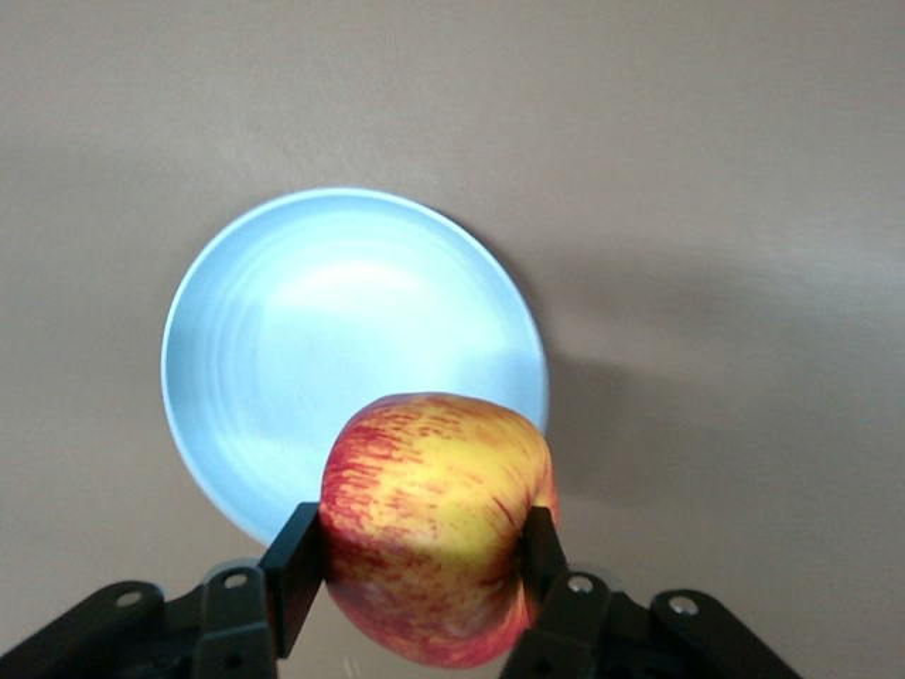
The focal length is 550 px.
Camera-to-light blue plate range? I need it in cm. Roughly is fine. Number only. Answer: 29
